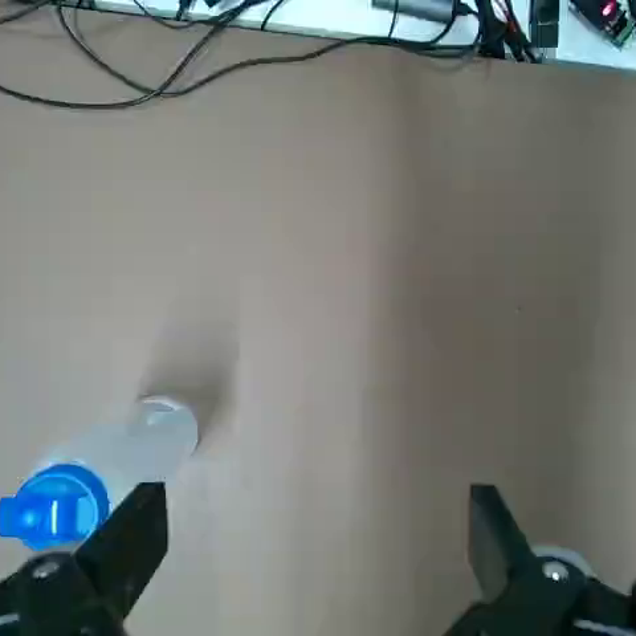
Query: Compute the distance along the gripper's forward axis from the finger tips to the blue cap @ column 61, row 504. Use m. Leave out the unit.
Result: 0.18
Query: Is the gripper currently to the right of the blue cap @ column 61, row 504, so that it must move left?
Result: Yes
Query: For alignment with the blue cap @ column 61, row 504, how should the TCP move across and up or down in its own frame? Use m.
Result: 0.19 to the left and 0.10 down
